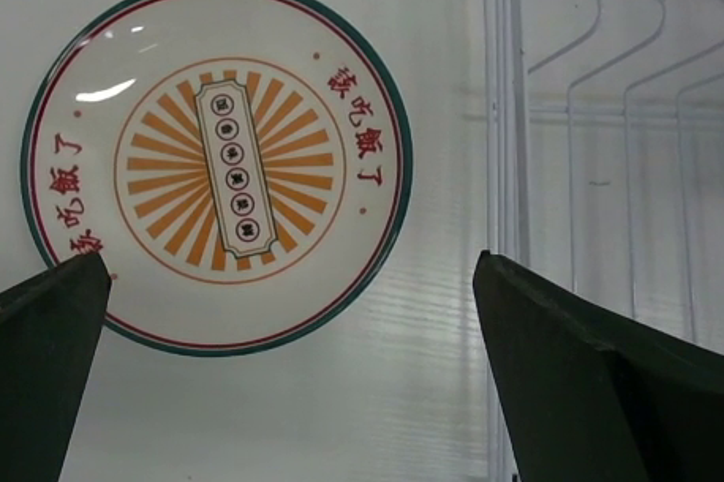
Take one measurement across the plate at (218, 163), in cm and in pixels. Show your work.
True size ≈ 20.1 cm
Opposite edges: (87, 28), (352, 299)
Apparent size = √((352 - 87)² + (299 - 28)²) = 379 px
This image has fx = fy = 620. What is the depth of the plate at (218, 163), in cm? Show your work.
Distance = focal length · true size / apparent size = 620 · 20.1 / 379 = 32.9 cm
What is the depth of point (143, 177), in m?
0.333
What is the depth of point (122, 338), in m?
0.322
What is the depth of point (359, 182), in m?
0.331
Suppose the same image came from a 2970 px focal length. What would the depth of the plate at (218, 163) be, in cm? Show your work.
Distance = focal length · true size / apparent size = 2970 · 20.1 / 379 = 157.5 cm
